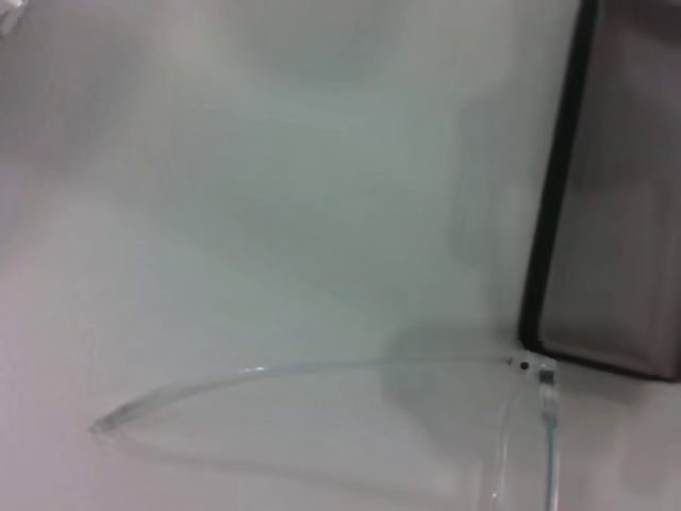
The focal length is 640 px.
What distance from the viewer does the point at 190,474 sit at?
232 millimetres

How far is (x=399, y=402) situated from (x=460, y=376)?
0.091ft

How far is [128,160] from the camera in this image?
0.239 meters

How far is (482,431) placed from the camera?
260 mm

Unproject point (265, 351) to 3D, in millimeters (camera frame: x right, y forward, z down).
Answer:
(-31, 243, 36)

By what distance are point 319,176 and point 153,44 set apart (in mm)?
79

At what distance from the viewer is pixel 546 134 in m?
0.281

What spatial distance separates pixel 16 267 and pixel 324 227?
4.34 inches

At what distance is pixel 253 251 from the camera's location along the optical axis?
246 millimetres

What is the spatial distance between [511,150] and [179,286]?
0.485 feet

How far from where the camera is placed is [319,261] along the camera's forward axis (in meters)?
0.252

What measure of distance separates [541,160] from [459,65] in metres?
0.054

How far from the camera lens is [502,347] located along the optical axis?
0.266m

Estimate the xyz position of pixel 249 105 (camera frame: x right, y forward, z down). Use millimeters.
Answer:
(-38, 252, -59)

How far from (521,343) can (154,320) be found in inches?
5.78

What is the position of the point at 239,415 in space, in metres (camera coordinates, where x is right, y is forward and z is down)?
(-0.040, 0.238, 0.058)

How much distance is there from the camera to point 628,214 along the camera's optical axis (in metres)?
0.278

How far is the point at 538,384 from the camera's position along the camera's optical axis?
268 mm
